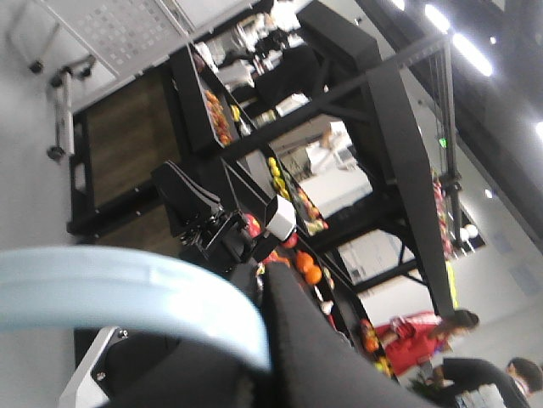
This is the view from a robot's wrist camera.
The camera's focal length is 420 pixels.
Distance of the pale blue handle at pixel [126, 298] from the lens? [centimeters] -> Looks like 6.7 centimetres.
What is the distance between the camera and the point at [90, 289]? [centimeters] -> Looks like 6.7 centimetres.
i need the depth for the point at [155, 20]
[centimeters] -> It's roughly 183.6 centimetres from the lens.
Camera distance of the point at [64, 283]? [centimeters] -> Depth: 6.6 centimetres.
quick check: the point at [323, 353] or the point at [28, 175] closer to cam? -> I'd say the point at [323, 353].
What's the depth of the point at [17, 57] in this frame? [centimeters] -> 207.0 centimetres.
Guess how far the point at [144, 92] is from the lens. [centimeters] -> Depth: 199.4 centimetres.
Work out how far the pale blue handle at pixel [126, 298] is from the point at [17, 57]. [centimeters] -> Close to 241.5 centimetres.
